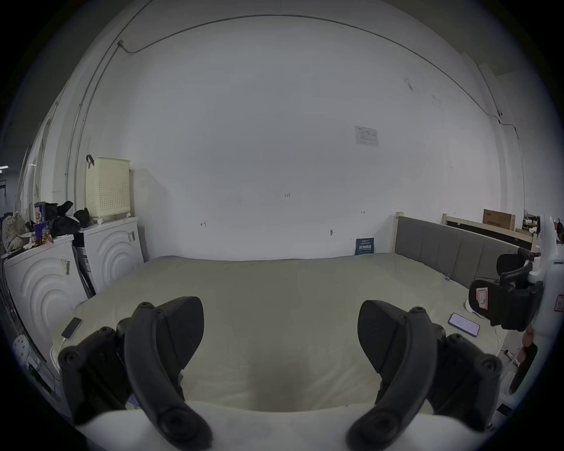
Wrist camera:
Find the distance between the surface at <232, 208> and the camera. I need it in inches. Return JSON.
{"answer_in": 46.2}
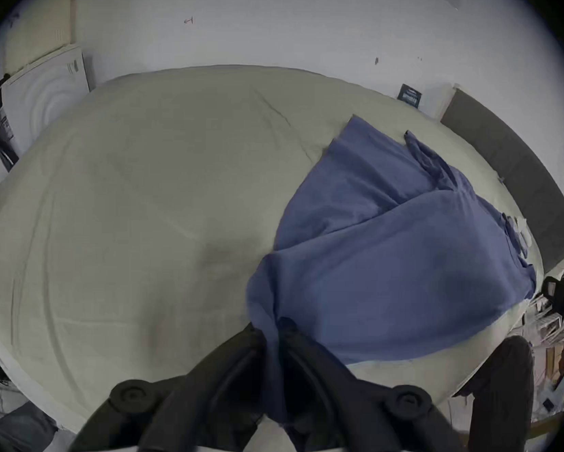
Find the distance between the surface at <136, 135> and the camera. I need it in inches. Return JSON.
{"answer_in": 9.0}
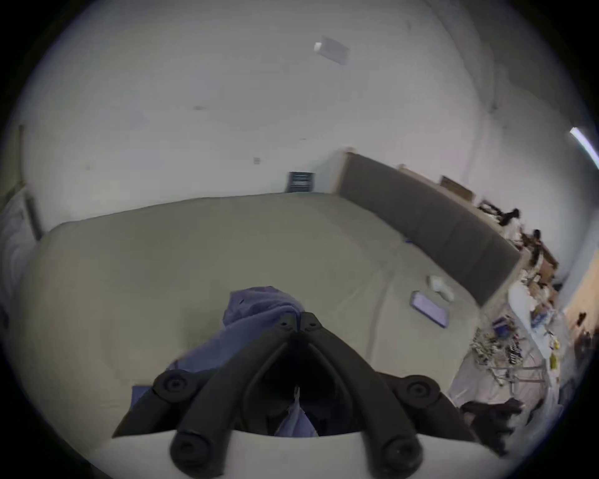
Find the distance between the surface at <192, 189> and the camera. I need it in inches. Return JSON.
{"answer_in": 31.6}
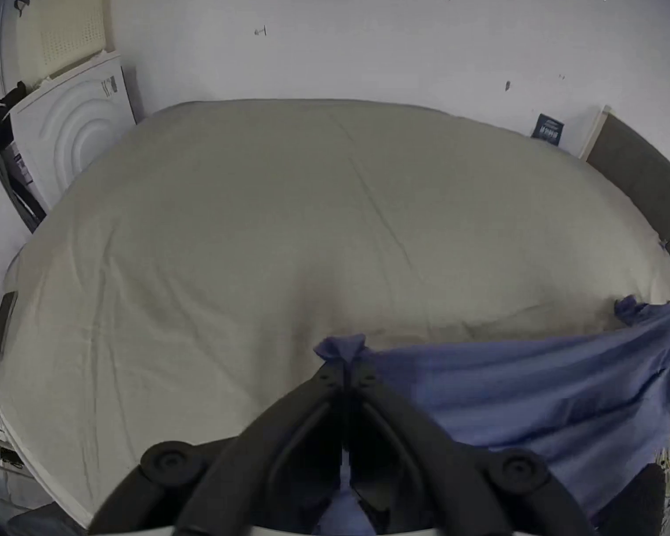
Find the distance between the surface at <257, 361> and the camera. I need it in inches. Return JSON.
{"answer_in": 8.8}
